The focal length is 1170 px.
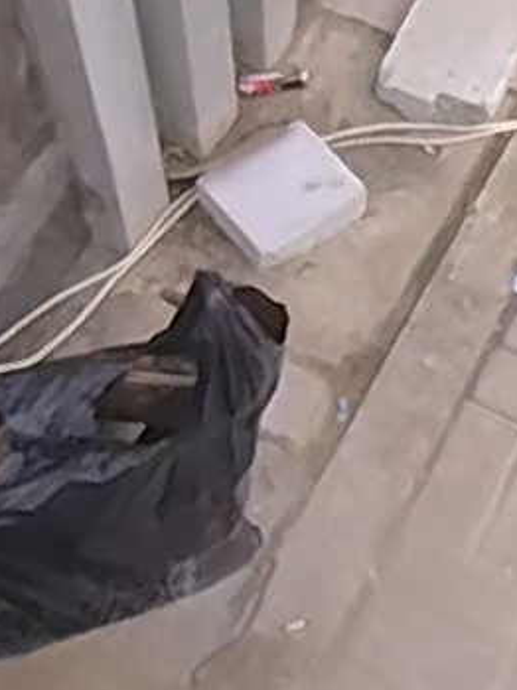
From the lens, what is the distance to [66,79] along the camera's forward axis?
58.45 inches

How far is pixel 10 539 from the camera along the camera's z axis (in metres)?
0.644

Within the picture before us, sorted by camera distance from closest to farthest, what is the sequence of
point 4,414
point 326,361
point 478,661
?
point 4,414 < point 478,661 < point 326,361

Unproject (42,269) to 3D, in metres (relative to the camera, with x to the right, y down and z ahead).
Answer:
(-0.291, -0.103, 1.617)

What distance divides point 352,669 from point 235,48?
0.912 metres

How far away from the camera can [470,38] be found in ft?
5.617

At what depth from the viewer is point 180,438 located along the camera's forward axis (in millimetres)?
645

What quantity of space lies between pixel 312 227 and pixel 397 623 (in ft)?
1.863

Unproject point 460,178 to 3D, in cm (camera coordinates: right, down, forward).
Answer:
(30.7, -25.2, 175.9)

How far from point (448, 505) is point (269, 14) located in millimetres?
772

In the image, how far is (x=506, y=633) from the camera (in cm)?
147.2

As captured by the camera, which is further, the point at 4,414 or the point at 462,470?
the point at 462,470

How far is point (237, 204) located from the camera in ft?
5.495

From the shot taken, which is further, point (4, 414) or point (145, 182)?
point (145, 182)

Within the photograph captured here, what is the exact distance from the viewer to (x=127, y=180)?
5.357 feet

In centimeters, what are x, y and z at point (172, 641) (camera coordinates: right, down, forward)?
(-10.5, 36.6, 144.8)

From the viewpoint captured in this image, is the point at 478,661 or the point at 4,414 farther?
the point at 478,661

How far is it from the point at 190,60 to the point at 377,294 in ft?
1.373

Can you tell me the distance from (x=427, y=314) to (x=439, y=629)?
451mm

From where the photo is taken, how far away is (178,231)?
5.716 feet

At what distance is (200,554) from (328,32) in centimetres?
129.9

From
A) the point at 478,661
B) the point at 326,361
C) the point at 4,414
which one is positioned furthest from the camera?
the point at 326,361

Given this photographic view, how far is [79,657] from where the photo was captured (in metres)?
1.402
